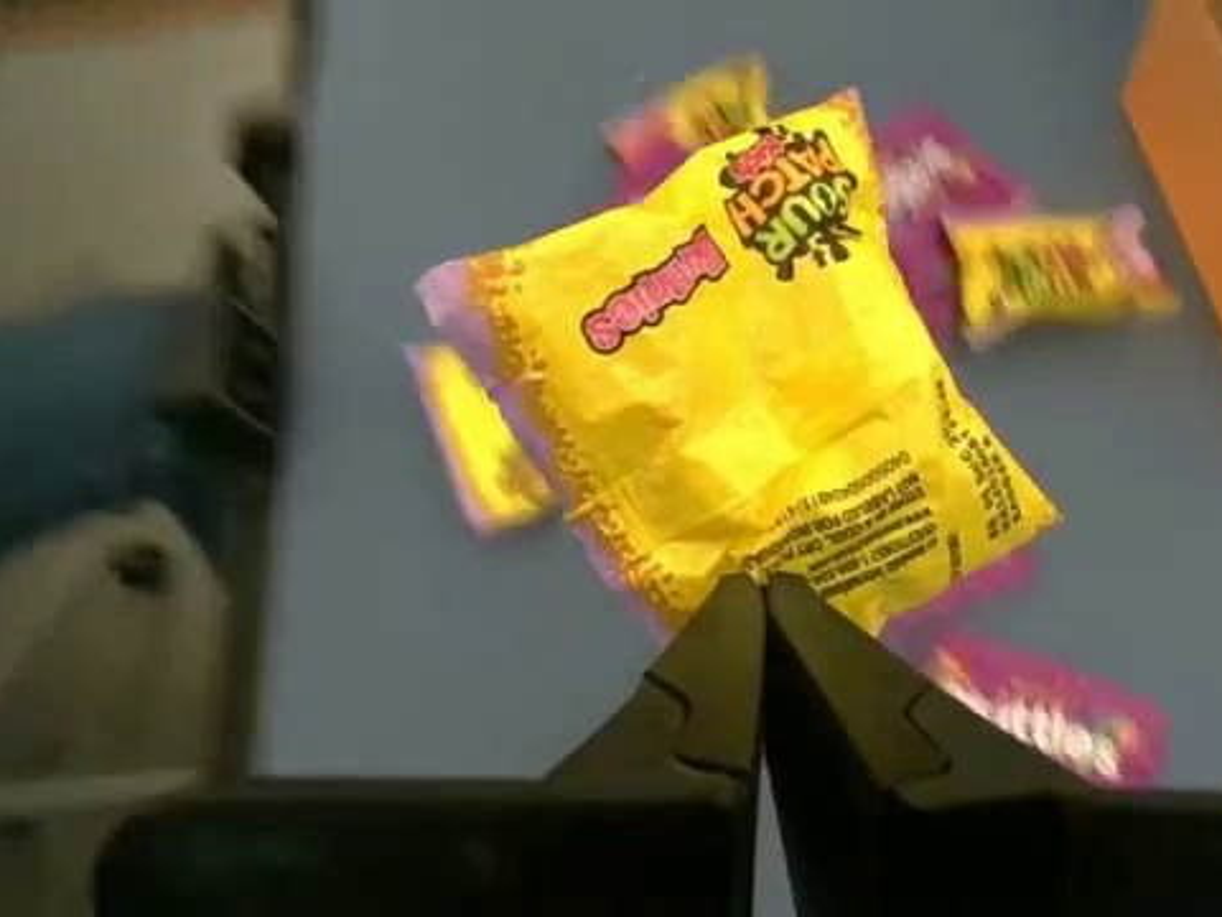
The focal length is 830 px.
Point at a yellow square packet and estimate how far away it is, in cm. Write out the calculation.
Position in the image: (693, 342)
Endpoints: (564, 494), (919, 322)
Span in pixels = sqrt((919 - 564)^2 + (494 - 322)^2) = 394 px
True span: about 5.6 cm
Depth = focal length * true span / span in pixels = 830 * 5.6 / 394 = 11.8 cm
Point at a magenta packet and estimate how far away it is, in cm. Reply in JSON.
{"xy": [1078, 717], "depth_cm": 26.4}
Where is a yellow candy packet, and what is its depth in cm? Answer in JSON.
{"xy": [500, 487], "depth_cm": 29.8}
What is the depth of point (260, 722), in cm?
27.8
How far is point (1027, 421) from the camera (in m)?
0.312
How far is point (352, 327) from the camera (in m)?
0.343
